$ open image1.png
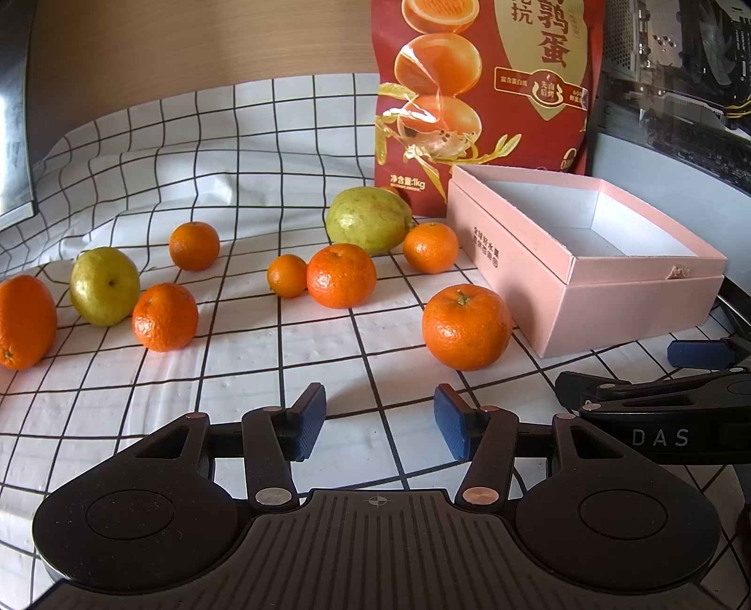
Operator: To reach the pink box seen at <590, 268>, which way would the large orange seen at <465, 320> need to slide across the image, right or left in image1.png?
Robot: right
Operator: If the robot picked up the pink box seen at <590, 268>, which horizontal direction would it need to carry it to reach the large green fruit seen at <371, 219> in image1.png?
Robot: left
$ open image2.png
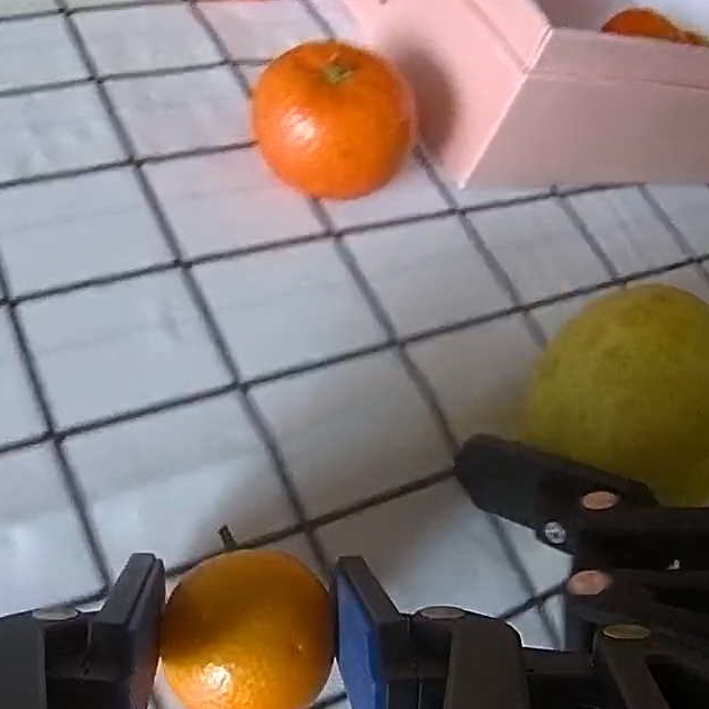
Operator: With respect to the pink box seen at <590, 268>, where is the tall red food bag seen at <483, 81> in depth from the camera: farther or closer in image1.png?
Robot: farther
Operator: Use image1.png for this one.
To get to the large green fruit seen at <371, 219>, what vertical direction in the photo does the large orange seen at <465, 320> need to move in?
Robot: up
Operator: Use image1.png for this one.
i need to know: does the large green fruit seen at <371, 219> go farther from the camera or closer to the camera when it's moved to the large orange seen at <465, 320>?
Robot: closer
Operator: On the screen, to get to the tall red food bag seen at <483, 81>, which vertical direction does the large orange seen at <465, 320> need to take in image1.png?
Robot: up
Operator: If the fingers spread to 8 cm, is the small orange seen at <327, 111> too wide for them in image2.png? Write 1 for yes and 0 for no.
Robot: 0
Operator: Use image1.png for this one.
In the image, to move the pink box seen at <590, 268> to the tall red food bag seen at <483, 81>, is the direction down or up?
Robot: up
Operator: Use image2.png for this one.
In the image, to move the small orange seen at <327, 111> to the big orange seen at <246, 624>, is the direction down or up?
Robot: down
